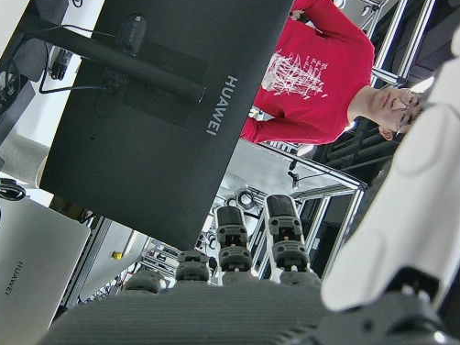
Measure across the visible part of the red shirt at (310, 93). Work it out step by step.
True size ≈ 49.5 cm
Opposite edges: (291, 142), (343, 14)
Size in pixels = √((343 − 291)² + (142 − 14)²) = 138 px
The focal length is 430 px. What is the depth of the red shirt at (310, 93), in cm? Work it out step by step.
Depth = focal length × true size / size in pixels = 430 × 49.5 / 138 = 154.2 cm
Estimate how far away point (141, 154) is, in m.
0.76
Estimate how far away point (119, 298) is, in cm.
10.6
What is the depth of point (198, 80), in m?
0.74
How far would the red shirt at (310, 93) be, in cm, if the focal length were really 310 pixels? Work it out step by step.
Depth = focal length × true size / size in pixels = 310 × 49.5 / 138 = 111.2 cm
